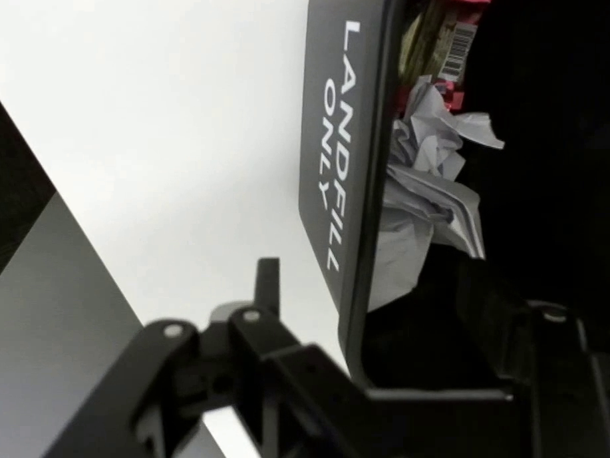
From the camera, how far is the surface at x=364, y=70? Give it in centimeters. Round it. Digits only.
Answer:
16
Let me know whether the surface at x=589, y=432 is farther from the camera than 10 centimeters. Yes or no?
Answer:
no
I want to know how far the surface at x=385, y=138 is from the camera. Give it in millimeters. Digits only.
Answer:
153
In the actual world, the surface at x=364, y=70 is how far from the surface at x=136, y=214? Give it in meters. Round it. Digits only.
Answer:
0.22
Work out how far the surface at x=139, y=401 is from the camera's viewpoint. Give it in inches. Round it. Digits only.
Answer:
4
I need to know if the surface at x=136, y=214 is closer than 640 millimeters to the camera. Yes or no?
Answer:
yes
